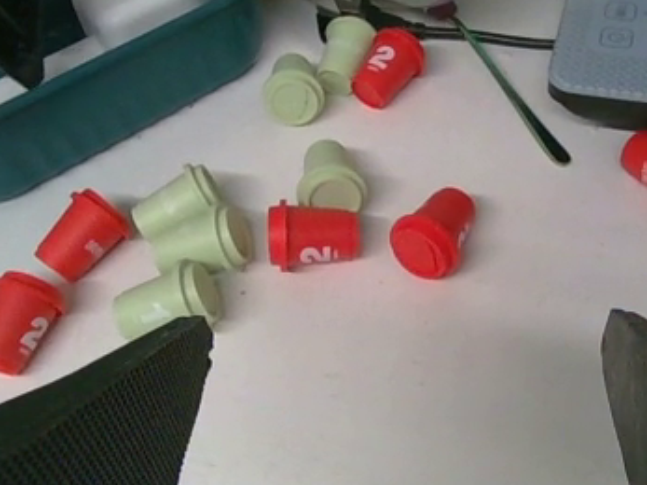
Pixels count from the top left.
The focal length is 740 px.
Prompt: Depth of pixel column 597, row 168 from the viewer?
Response: 388 mm or so.

Prompt: What's the length of the vector from the storage basket at column 86, row 129 to pixel column 308, row 254?
Response: Around 162 mm, point to point.

Prompt: What's the length of the vector from pixel column 495, row 69 to pixel column 56, row 437?
Response: Approximately 400 mm.

Prompt: The storage basket at column 86, row 129 closer than 180 mm to the lens?
Response: No.

Prompt: Which is at less depth: pixel column 56, row 437 or pixel column 308, row 254?
Response: Pixel column 56, row 437.

Prompt: How far into the scene is pixel column 495, row 69, counting from the camera?
Response: Roughly 445 mm.

Prompt: Of pixel column 267, row 43 and pixel column 273, row 454, which lies nearer to the camera?
Response: That's pixel column 273, row 454.

Prompt: From the camera, how far is pixel column 537, row 469?
Response: 292 mm from the camera.

